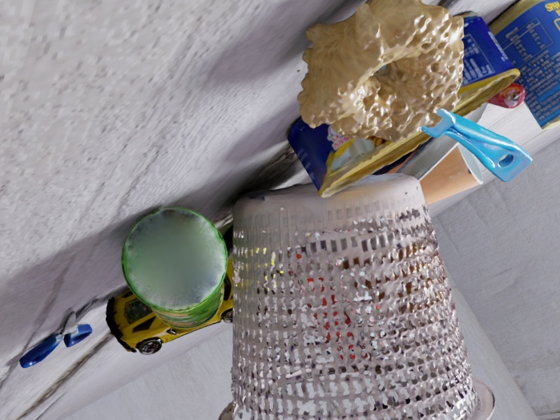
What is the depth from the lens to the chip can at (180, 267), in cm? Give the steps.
Edges: (174, 207), (174, 328)
Physical size across the view ≈ 9.6 cm
Size in the image = 328 - 207 = 121 px
Focal length ≈ 740 px
Depth = focal length × physical size / size in the image = 740 × 9.6 / 121 = 58.7 cm
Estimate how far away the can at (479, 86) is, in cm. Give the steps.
Edges: (323, 197), (519, 72)
Physical size across the view ≈ 15.3 cm
Size in the image = √((519 - 323)² + (197 - 72)²) = 232 px
Depth = focal length × physical size / size in the image = 740 × 15.3 / 232 = 48.8 cm
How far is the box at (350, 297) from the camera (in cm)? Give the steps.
Edges: (361, 221), (360, 372)
Physical size across the view ≈ 18.3 cm
Size in the image = √((361 - 360)² + (372 - 221)²) = 151 px
Depth = focal length × physical size / size in the image = 740 × 18.3 / 151 = 89.7 cm
